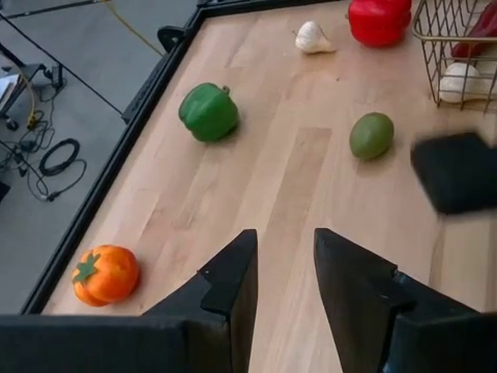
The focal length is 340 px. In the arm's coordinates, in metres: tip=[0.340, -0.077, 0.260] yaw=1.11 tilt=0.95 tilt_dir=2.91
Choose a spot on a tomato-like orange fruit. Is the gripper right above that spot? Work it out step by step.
Tomato-like orange fruit: pixel (106, 275)
Going straight down, the gripper lands at: (347, 351)
Gap right in the image ≈ -0.273 m
Gap up in the image ≈ 0.090 m
Image right, in the arm's axes = (cos(yaw), sin(yaw)) = (cos(1.11), sin(1.11)) = (0.445, 0.896)
Image up, in the arm's axes = (-sin(yaw), cos(yaw)) = (-0.896, 0.445)
Move = gap right · image right + gap up · image up = -0.273 · (0.445, 0.896) + 0.090 · (-0.896, 0.445) = (-0.202, -0.205) m
Target = tip + move = (0.340, -0.077) + (-0.202, -0.205) = (0.138, -0.282) m
Distance to move = √((-0.202)² + (-0.205)²) = 0.288 m
Lined up (within 0.02 m)? 0.288 ≥ 0.02, so no
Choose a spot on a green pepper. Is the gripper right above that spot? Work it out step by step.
Green pepper: pixel (209, 109)
Going straight down, the gripper lands at: (347, 351)
Gap right in the image ≈ -0.144 m
Gap up in the image ≈ 0.316 m
Image right, in the arm's axes = (cos(yaw), sin(yaw)) = (cos(1.11), sin(1.11)) = (0.445, 0.896)
Image up, in the arm's axes = (-sin(yaw), cos(yaw)) = (-0.896, 0.445)
Move = gap right · image right + gap up · image up = -0.144 · (0.445, 0.896) + 0.316 · (-0.896, 0.445) = (-0.347, 0.012) m
Target = tip + move = (0.340, -0.077) + (-0.347, 0.012) = (-0.007, -0.065) m
Distance to move = √((-0.347)² + 0.012²) = 0.347 m
Lined up (within 0.02 m)? 0.347 ≥ 0.02, so no
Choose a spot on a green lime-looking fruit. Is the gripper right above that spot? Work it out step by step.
Green lime-looking fruit: pixel (372, 133)
Going straight down, the gripper lands at: (347, 351)
Gap right in the image ≈ 0.065 m
Gap up in the image ≈ 0.227 m
Image right, in the arm's axes = (cos(yaw), sin(yaw)) = (cos(1.11), sin(1.11)) = (0.445, 0.896)
Image up, in the arm's axes = (-sin(yaw), cos(yaw)) = (-0.896, 0.445)
Move = gap right · image right + gap up · image up = 0.065 · (0.445, 0.896) + 0.227 · (-0.896, 0.445) = (-0.174, 0.159) m
Target = tip + move = (0.340, -0.077) + (-0.174, 0.159) = (0.166, 0.082) m
Distance to move = √((-0.174)² + 0.159²) = 0.236 m
Lined up (within 0.02 m)? 0.236 ≥ 0.02, so no
